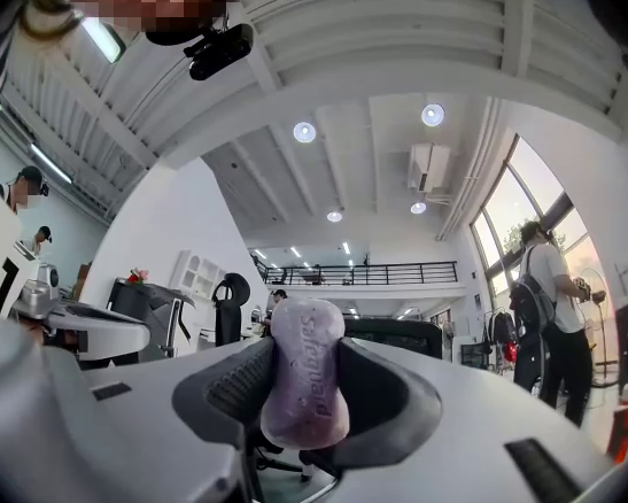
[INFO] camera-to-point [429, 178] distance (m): 4.01
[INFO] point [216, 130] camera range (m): 1.18
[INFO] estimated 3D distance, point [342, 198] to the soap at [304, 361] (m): 6.15
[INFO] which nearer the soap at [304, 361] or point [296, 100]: soap at [304, 361]
